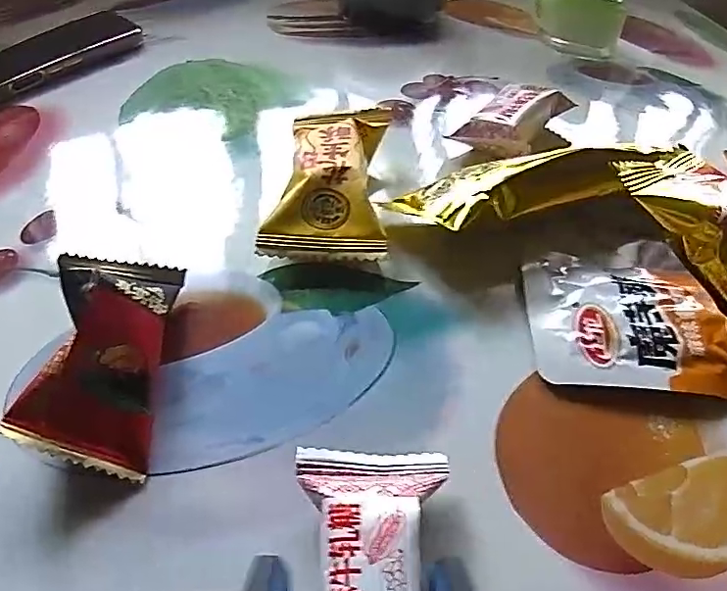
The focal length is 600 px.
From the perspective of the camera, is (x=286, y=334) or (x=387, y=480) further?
(x=286, y=334)

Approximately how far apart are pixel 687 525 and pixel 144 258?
177 mm

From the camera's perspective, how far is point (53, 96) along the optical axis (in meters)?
0.273

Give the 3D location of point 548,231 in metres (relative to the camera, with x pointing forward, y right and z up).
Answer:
(0.203, 0.063, 0.024)

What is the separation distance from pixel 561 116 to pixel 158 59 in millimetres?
207

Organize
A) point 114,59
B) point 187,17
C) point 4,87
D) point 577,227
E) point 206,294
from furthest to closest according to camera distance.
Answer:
point 187,17, point 114,59, point 4,87, point 577,227, point 206,294

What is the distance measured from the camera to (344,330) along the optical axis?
16.7 cm

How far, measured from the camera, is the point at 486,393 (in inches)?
6.07

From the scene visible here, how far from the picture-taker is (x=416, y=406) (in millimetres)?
150

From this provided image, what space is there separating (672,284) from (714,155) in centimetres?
13.3

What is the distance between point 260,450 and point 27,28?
397 mm

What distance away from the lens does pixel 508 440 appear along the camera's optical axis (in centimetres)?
14.5

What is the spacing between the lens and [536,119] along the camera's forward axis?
0.778 feet

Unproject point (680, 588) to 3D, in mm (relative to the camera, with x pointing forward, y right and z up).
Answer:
(119, 78, -67)

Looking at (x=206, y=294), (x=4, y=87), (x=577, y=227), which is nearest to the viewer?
(x=206, y=294)

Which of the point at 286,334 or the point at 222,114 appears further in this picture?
the point at 222,114

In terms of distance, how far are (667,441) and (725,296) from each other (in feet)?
0.170

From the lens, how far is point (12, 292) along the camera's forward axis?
0.576ft

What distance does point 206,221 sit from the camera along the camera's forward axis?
0.652 feet

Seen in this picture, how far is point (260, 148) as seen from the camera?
9.10 inches

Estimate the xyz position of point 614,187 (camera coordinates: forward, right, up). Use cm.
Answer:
(20.3, 9.0, 4.2)

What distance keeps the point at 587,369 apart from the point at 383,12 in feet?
0.847

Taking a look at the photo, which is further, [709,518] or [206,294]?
[206,294]
